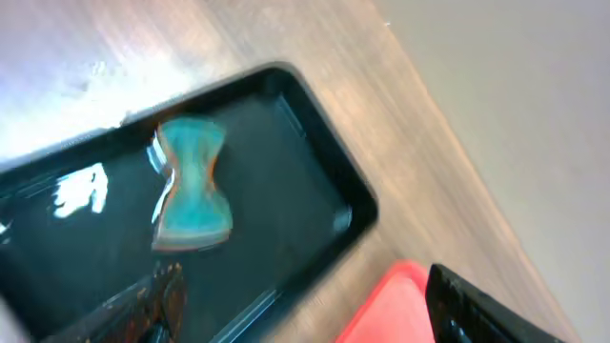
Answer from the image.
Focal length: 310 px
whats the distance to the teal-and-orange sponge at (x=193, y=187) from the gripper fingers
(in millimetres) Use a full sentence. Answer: Measured at the fingertips, my distance to the teal-and-orange sponge at (x=193, y=187) is 165 mm.
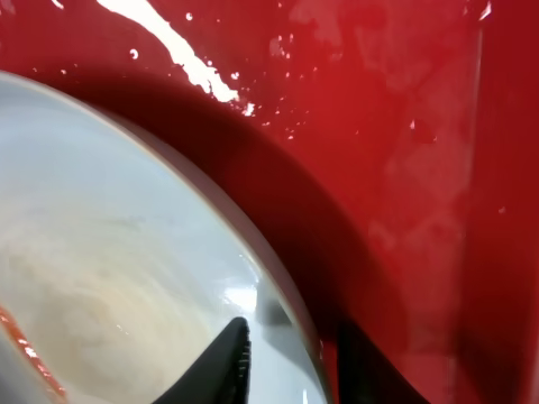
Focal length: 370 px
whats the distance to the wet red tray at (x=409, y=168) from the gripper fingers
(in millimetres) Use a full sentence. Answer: Measured at the fingertips, my distance to the wet red tray at (x=409, y=168) is 51 mm.
